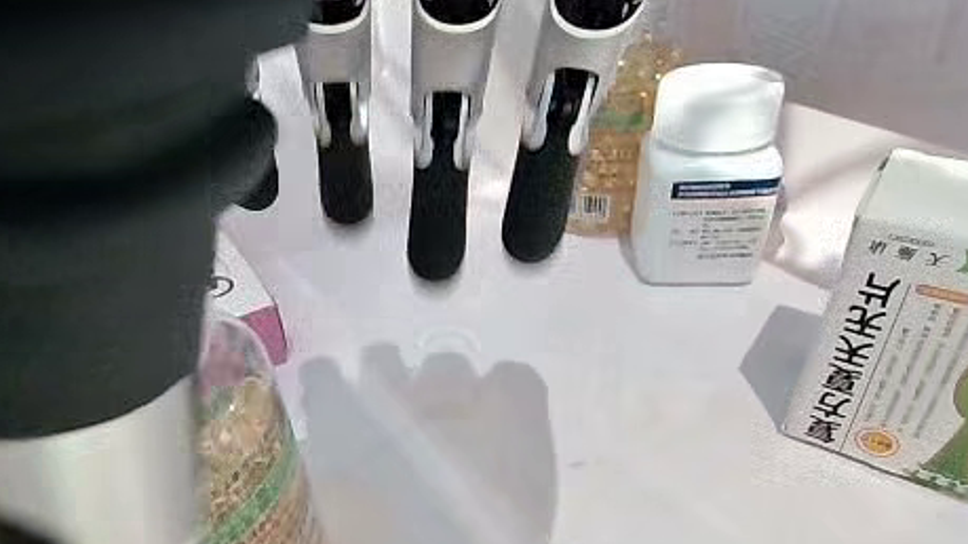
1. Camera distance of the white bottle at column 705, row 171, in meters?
0.212
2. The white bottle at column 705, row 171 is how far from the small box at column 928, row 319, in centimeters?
8.8
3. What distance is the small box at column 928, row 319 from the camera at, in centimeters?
14.0
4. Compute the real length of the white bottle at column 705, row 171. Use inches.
2.9
